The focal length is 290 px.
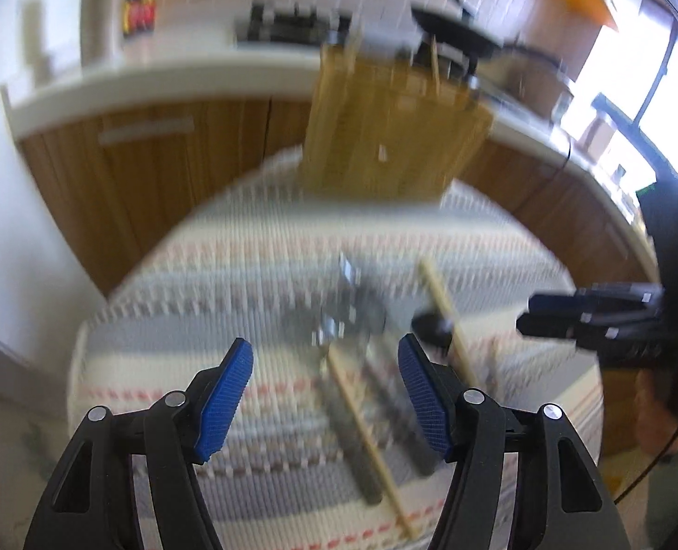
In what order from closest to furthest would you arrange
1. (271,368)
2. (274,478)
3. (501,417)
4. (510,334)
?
1. (501,417)
2. (274,478)
3. (271,368)
4. (510,334)

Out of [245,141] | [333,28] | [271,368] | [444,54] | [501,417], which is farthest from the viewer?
[444,54]

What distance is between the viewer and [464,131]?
24.7 cm

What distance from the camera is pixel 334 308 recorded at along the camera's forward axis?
23.5cm

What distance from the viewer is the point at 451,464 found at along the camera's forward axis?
0.183 metres

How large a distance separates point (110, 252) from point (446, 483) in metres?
0.622

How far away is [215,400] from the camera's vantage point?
73 millimetres

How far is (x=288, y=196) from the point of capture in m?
0.291

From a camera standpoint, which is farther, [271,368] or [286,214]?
[286,214]

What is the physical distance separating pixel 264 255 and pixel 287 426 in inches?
5.66

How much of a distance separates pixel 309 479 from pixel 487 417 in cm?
15.0

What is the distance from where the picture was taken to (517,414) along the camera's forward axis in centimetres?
6.9

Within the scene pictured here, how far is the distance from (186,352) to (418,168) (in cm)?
28.2

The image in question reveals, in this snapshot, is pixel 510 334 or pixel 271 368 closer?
pixel 271 368

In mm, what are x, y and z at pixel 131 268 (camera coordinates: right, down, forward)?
(-428, -12, 482)

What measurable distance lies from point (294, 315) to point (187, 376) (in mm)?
96

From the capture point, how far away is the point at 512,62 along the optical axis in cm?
84.6

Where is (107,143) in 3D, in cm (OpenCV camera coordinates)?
(-31.1, -17.8, 26.2)

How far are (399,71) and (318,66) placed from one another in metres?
0.107

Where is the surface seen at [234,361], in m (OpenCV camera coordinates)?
(-0.037, 0.031, 0.094)

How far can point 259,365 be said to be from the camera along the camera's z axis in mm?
195

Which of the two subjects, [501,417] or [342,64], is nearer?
[501,417]

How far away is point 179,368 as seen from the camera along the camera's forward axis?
6.92 inches
